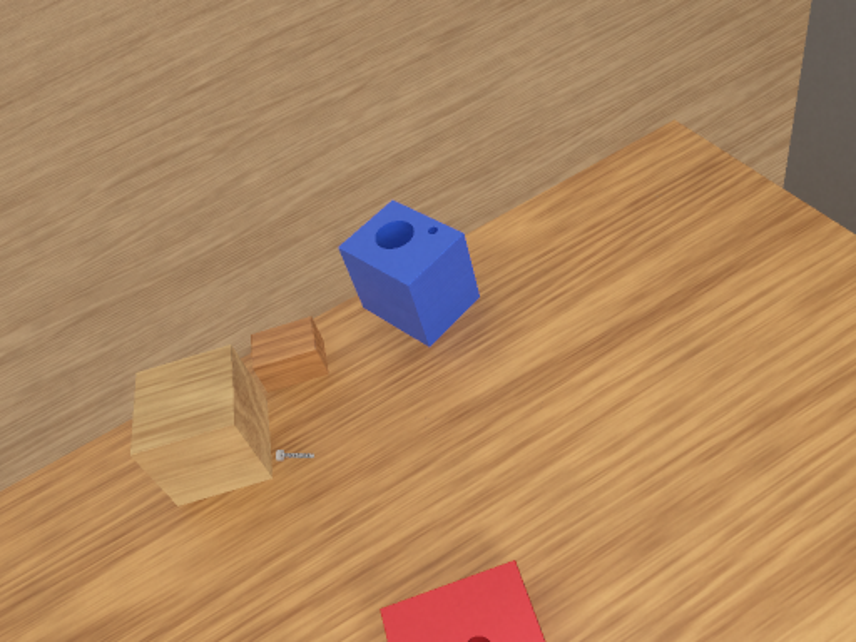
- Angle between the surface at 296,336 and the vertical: 90°
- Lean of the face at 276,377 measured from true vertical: 0°
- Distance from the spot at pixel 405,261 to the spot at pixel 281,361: 11 cm
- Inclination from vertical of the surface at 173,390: 90°
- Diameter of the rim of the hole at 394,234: 3 cm
